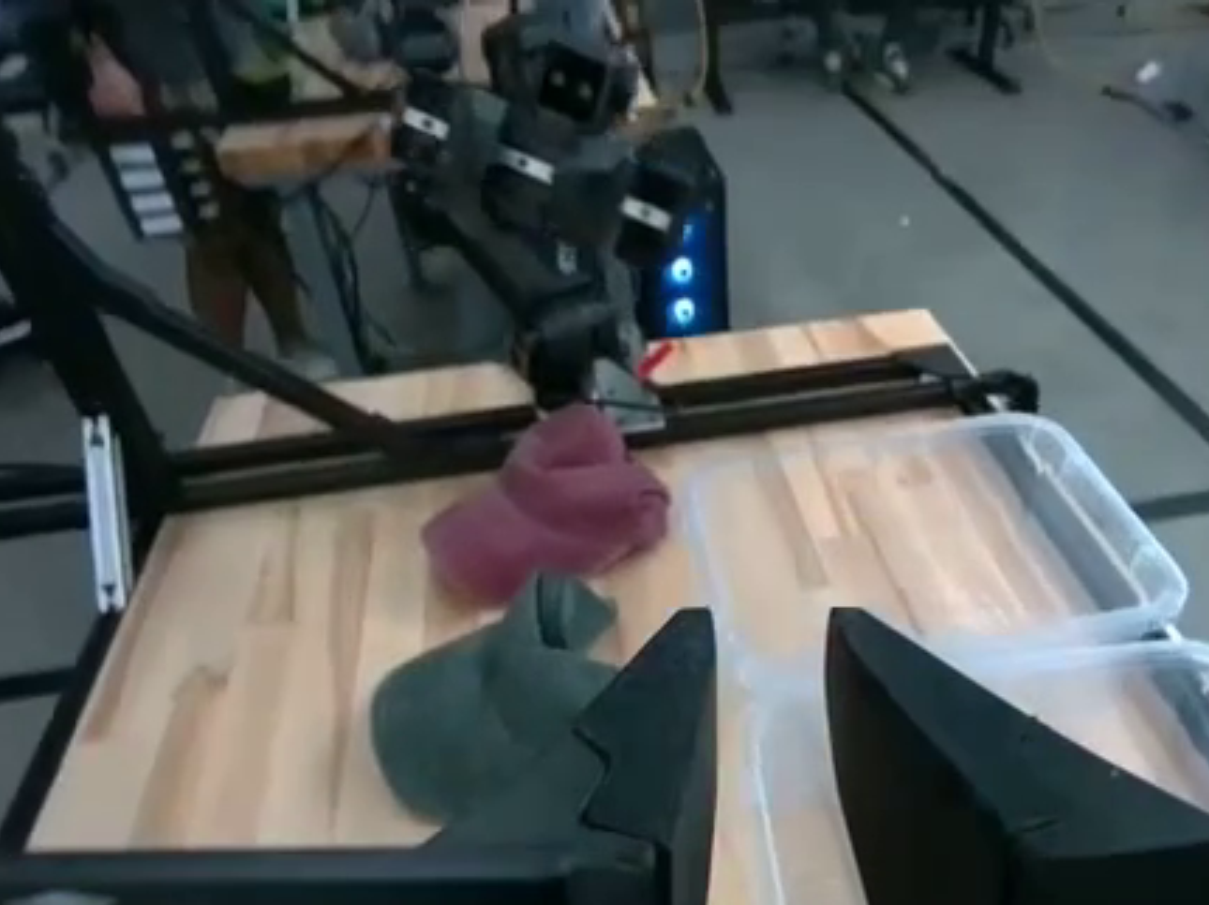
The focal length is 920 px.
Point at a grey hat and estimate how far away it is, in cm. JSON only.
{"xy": [476, 704], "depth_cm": 57.0}
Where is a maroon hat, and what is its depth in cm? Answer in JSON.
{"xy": [572, 510], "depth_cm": 69.0}
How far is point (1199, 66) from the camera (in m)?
4.11
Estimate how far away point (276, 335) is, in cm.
191.5
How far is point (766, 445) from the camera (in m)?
0.83
